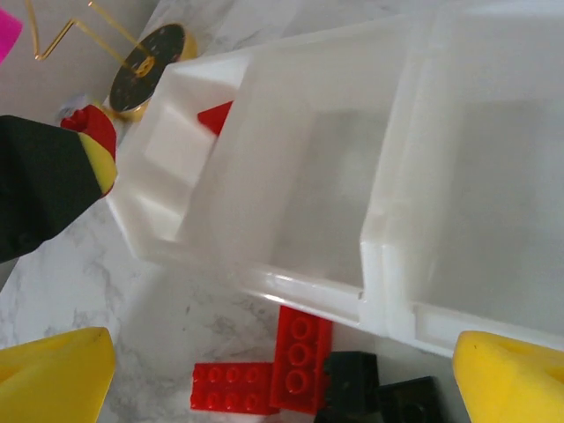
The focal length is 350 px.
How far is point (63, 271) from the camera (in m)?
0.434
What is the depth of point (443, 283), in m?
0.208
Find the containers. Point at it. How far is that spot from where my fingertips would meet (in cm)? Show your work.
Where the fingertips would meet: pixel (284, 348), depth ≈ 9.3 cm
Containers: pixel (388, 292), depth ≈ 17.1 cm
Ahead = object depth - fingertip depth = 17.1 - 9.3 = 7.8 cm
Right of the fingertips ≈ 5.2 cm
Down from the fingertips ≈ 0.2 cm
Total distance = √(ahead² + right² + down²) = √(7.8² + 5.2² + 0.2²) = 9.4 cm
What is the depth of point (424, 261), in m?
0.199
